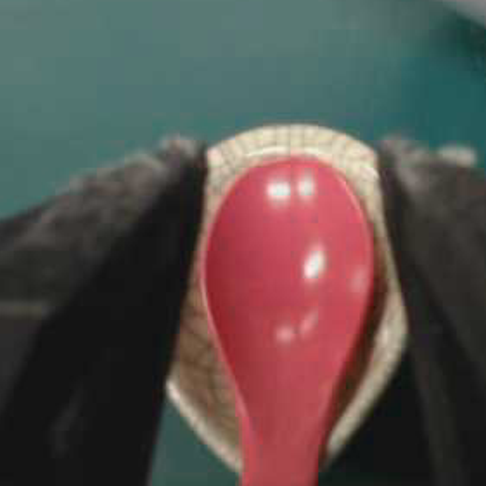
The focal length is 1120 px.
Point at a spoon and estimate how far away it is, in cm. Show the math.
Position in the image: (289, 263)
Edge pixels: (211, 326), (360, 326)
Apparent span = 360 - 211 = 149 px
Physical span ≈ 3.1 cm
Depth = focal length · physical span / apparent span = 1120 · 3.1 / 149 = 23.3 cm
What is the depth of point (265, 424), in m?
0.209
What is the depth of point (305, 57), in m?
0.324
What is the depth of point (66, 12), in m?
0.350
